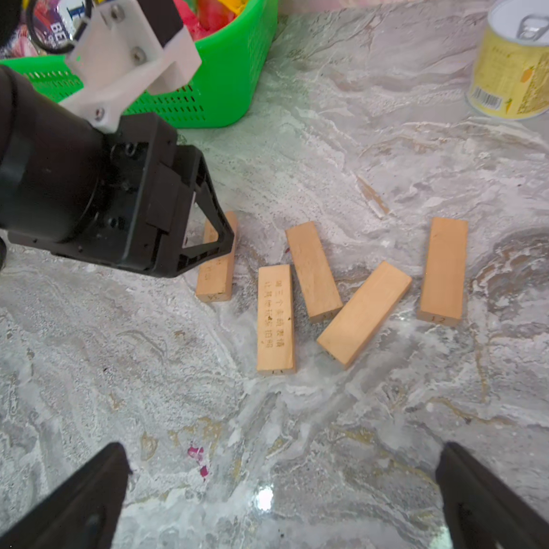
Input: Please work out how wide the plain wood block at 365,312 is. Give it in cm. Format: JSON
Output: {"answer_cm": 2.6}
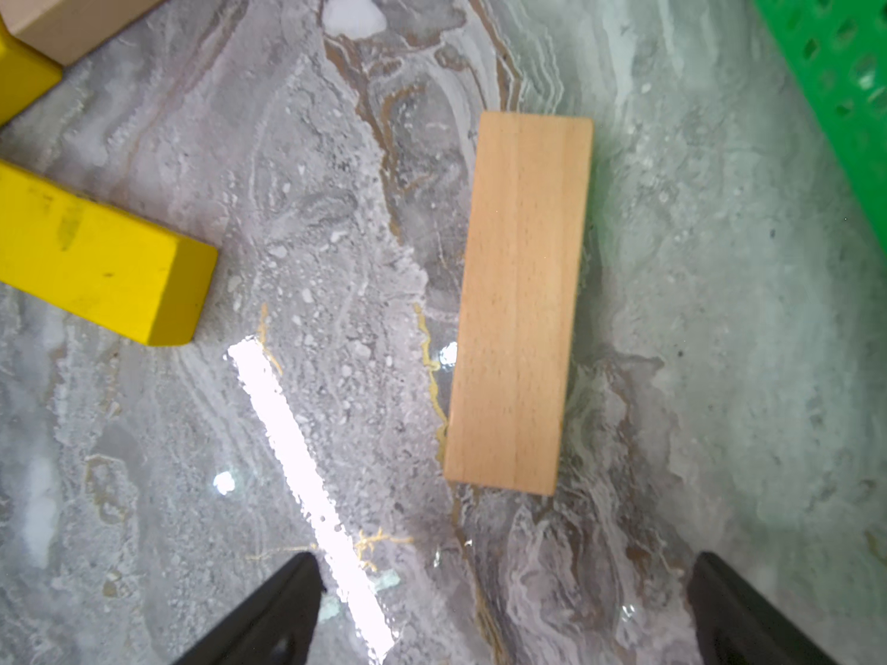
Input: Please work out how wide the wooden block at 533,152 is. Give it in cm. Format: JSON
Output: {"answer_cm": 2.8}
